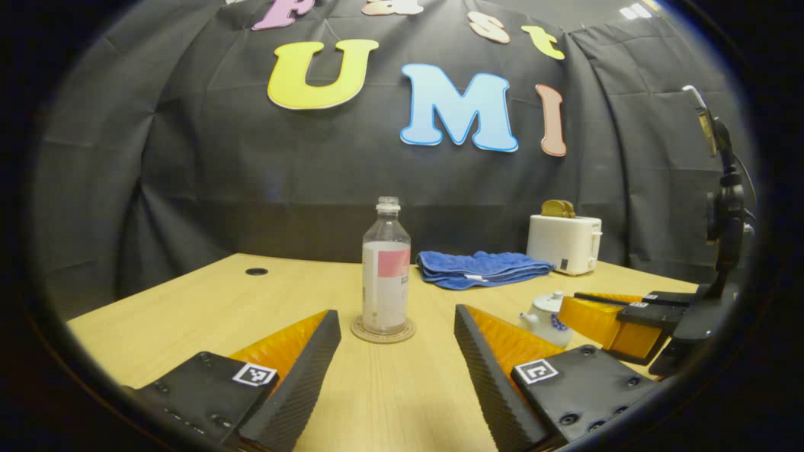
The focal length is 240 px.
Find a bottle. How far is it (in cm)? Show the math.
Pixel: (385, 238)
Edges: (362, 264), (409, 266)
Size in the image = sqrt((409 - 362)**2 + (266 - 264)**2) = 47 px
Actual size ~ 6.1 cm
Distance = focal length * actual size / size in the image = 240 * 6.1 / 47 = 31.1 cm
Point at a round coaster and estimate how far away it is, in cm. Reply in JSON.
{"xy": [381, 339], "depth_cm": 29.3}
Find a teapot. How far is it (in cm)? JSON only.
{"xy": [540, 322], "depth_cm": 22.2}
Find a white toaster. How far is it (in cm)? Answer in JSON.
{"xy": [564, 238], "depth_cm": 56.9}
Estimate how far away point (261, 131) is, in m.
0.672
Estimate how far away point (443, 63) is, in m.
0.729
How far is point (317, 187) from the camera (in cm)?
69.0
